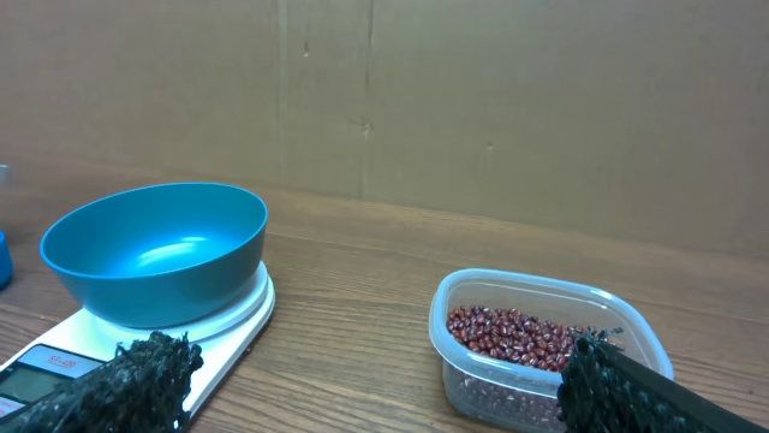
The approach-axis offset between the TCP and the bowl at [150, 253] is 26 cm.
To line the gripper up with the bowl at [150, 253], it needs to move 23 cm to the left.
The scale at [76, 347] sits 32 cm from the gripper's fingertips.
